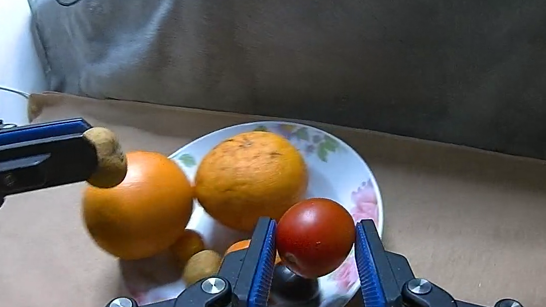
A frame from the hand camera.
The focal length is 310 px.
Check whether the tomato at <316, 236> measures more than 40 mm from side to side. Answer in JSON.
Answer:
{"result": false}
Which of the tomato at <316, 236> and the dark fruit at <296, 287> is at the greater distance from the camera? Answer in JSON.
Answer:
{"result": "dark fruit"}
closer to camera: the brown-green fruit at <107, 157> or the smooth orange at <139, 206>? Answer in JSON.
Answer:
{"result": "brown-green fruit"}
